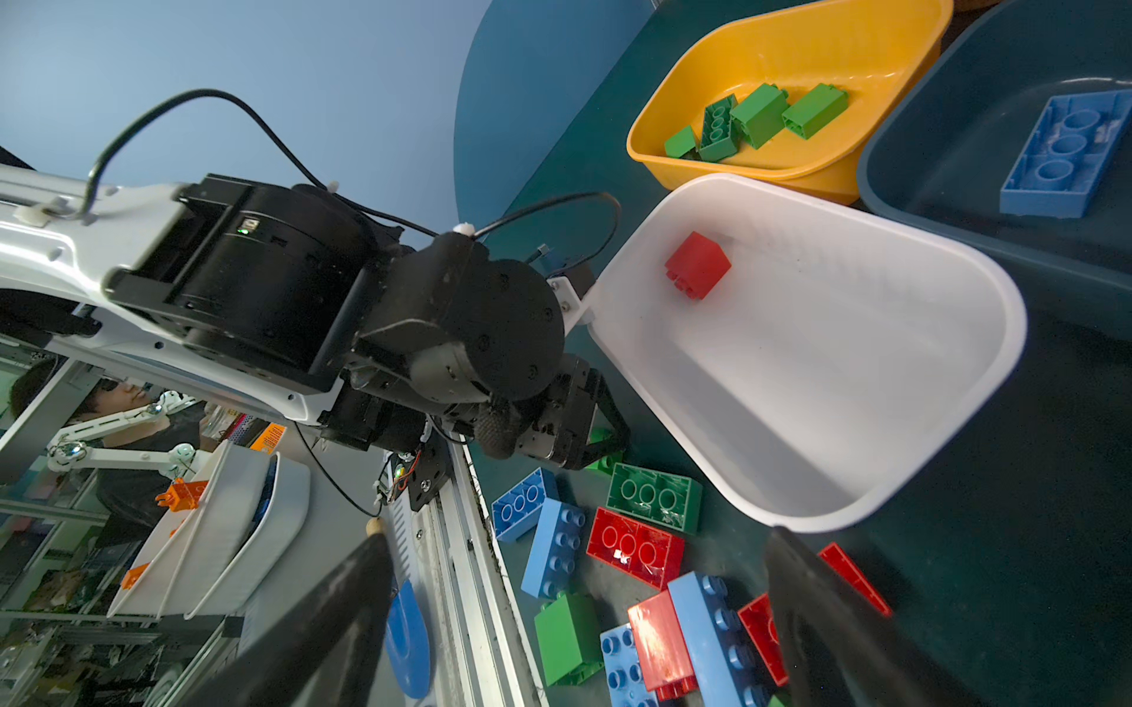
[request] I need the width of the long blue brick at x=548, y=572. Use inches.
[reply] I'd put it at 1.3 in.
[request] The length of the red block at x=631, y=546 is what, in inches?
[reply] Best guess, 2.6 in.
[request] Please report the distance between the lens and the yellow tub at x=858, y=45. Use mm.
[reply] Close to 331 mm.
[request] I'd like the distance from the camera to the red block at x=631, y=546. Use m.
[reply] It's roughly 0.280 m from the lens.
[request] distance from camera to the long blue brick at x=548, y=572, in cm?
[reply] 29.6 cm.
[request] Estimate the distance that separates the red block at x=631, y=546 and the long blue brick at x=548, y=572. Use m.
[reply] About 0.067 m, straight-line.
